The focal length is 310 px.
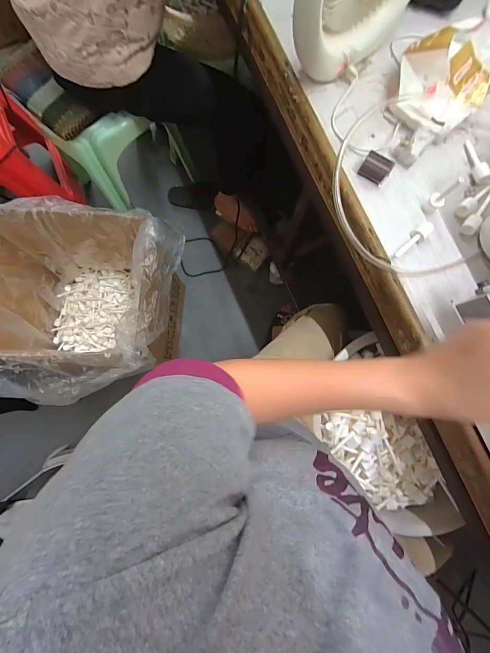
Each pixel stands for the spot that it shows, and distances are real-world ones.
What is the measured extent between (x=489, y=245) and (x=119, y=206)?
95.7cm

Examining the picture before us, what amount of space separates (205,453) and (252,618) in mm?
74

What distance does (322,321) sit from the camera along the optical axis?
0.638 m

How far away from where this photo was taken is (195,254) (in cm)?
116.1

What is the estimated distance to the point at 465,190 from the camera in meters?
0.436

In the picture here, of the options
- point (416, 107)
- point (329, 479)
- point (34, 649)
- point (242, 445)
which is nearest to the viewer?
point (34, 649)

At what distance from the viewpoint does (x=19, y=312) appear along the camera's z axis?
2.749 feet

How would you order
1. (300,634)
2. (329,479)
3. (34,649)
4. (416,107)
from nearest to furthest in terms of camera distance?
(34,649) < (300,634) < (329,479) < (416,107)

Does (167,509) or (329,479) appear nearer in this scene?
(167,509)

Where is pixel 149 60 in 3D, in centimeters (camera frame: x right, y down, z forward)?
(-19.4, -53.9, 62.2)

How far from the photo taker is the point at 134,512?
12.8 centimetres

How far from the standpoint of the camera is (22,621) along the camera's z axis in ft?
0.307

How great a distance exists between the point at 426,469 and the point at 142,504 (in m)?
0.589

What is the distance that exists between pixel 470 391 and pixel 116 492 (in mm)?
228

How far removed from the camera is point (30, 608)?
9.6 centimetres

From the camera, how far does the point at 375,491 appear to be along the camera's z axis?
56.8 cm

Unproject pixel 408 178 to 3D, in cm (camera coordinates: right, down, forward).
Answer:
(23.3, -21.1, 43.9)

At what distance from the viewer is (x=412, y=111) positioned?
413 mm

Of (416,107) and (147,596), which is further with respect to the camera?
(416,107)

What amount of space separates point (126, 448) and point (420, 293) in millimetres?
407

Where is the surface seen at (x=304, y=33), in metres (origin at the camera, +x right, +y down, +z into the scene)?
(0.071, -0.350, 0.366)

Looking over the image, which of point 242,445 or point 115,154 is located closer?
point 242,445

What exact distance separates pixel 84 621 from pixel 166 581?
2.7 cm
